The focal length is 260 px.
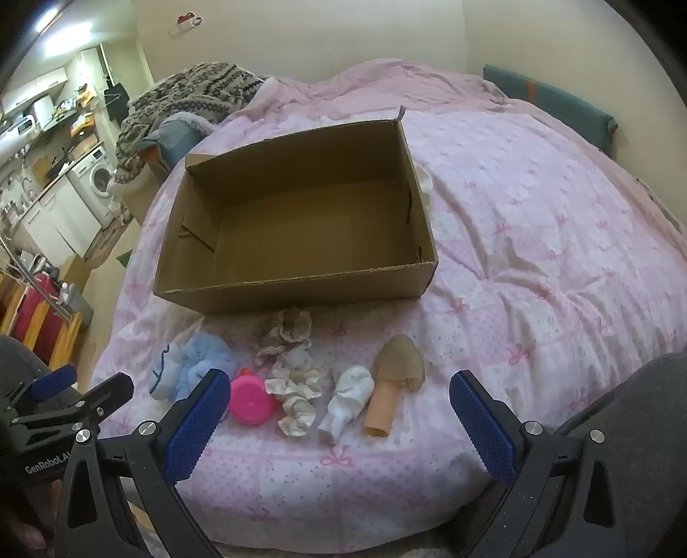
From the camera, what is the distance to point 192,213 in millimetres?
295

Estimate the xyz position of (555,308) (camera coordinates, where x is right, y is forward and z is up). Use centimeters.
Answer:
(22.8, 21.4, -1.2)

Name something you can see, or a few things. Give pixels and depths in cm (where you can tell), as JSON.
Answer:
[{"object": "patterned blanket", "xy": [185, 99], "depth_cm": 51.5}, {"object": "pink bedspread", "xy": [537, 236], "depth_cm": 29.3}, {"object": "cream scrunchie", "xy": [296, 395], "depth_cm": 20.6}, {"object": "white sock", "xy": [348, 397], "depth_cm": 19.4}, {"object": "teal cushion", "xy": [554, 103]}, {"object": "empty brown cardboard box", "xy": [301, 292], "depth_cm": 23.7}]

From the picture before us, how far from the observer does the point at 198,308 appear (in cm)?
27.8

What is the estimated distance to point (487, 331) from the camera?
23.2 cm

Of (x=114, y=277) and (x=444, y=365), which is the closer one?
(x=444, y=365)

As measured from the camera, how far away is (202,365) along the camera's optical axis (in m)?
0.217

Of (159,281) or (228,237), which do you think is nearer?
(159,281)

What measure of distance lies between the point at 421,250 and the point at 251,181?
0.800ft

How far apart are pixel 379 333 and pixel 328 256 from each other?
0.377 ft

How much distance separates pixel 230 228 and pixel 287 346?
215mm

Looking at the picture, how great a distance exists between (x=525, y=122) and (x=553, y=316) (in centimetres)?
84.2

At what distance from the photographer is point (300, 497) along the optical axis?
0.160 meters

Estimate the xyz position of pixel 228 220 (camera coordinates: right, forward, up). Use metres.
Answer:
(-0.172, 0.363, 0.117)

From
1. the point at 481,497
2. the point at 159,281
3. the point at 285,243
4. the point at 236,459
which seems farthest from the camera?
the point at 285,243

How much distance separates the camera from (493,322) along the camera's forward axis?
237 millimetres

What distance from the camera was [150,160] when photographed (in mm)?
456

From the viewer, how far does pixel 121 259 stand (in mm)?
951
